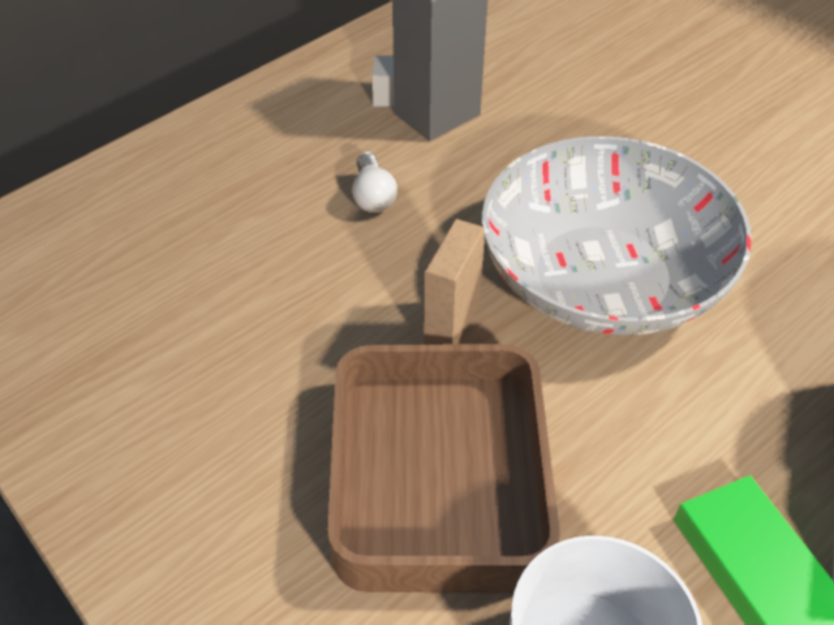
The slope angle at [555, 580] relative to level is 87 degrees.
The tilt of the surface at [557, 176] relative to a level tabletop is 55 degrees.
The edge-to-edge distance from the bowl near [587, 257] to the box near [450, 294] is 7 millimetres.
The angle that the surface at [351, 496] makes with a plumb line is 90 degrees.
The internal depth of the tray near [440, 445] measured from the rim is 32 millimetres.
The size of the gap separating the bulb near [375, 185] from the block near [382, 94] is 91 millimetres.
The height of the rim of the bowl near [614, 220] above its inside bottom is 53 millimetres.
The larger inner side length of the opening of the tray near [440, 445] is 144 millimetres.
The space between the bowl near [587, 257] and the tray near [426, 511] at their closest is 32 millimetres.
